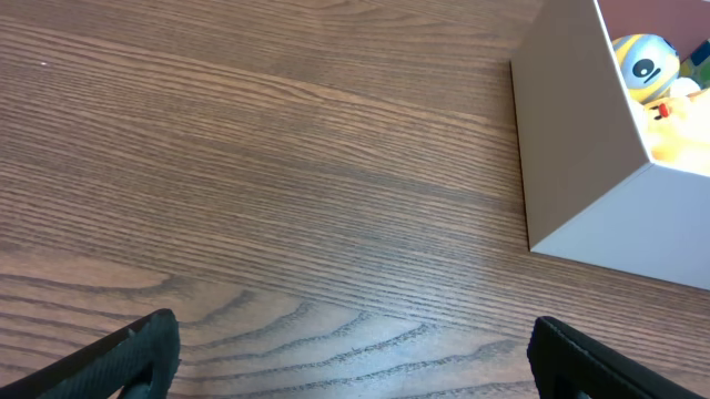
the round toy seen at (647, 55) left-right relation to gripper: right
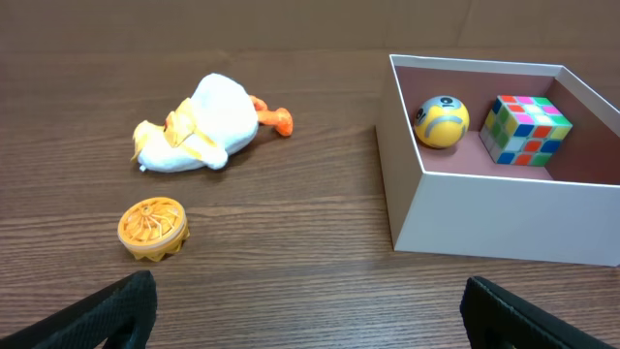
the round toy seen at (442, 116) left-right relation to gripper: right
